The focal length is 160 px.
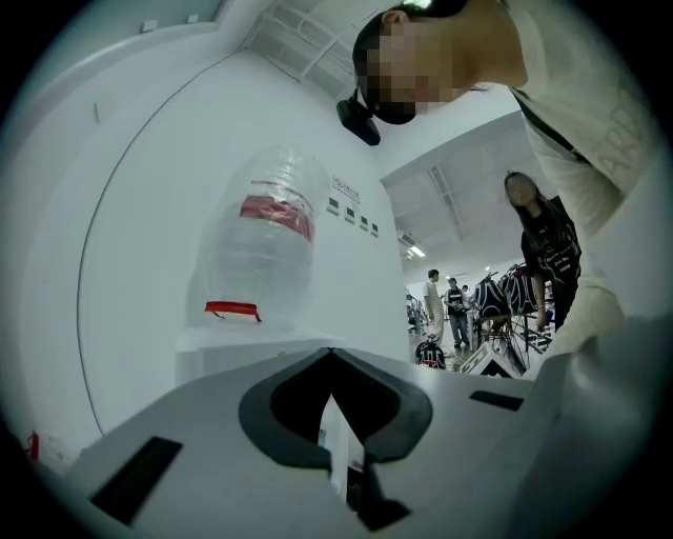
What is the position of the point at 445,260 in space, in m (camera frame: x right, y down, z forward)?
(4.216, -0.313, 5.353)

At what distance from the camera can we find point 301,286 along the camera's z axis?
1.079 ft

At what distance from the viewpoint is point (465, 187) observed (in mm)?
3064

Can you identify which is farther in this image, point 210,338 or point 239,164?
point 239,164

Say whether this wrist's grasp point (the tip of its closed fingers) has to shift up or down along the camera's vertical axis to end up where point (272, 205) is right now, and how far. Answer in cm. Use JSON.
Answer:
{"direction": "up", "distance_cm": 18.4}

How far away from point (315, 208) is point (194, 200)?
0.39 meters

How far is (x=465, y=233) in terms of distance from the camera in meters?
4.67

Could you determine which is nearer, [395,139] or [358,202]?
[358,202]

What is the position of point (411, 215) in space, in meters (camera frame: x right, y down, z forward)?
(2.278, -1.595, 4.322)

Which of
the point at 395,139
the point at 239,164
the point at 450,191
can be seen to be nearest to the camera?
the point at 239,164

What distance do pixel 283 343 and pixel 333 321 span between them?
0.48 meters

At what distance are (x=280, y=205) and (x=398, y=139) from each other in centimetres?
199.3

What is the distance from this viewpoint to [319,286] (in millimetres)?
665

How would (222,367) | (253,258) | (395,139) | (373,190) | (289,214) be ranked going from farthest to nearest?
(395,139)
(373,190)
(289,214)
(253,258)
(222,367)

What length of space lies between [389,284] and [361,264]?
358 millimetres

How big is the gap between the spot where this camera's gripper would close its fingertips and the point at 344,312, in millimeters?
648

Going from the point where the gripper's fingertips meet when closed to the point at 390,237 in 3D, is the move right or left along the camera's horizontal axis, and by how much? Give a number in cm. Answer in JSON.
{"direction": "right", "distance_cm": 47.6}

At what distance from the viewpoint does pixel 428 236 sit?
16.813 feet

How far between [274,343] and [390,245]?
125.1 centimetres

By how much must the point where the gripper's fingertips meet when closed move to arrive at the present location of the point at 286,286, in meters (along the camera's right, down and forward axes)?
(-0.103, -0.018, 0.189)

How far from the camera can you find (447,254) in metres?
5.34

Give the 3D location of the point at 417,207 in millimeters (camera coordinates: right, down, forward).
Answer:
(2328, -1714, 4003)

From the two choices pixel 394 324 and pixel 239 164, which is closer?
pixel 239 164

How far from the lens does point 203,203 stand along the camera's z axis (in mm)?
393

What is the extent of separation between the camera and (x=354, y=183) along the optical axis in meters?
1.09

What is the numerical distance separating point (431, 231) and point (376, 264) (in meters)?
5.03

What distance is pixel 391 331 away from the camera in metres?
1.02
